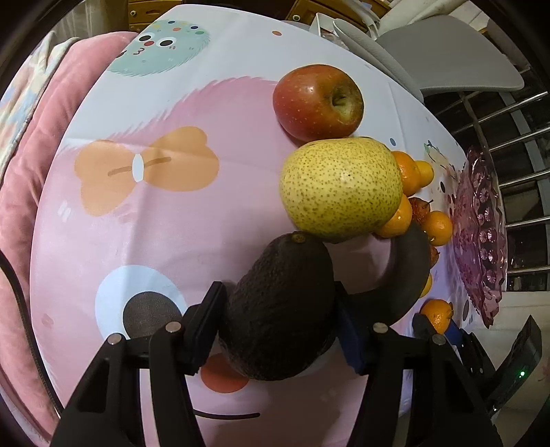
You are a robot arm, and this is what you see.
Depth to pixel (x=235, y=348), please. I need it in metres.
I'd say 0.083 metres.
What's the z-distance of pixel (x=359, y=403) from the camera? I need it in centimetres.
That's 15.0 centimetres.
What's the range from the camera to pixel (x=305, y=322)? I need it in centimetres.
8.5 centimetres from the camera.
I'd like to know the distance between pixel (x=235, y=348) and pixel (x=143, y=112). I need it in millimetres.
Looks like 167 millimetres.
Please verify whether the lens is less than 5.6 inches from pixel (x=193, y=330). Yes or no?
yes
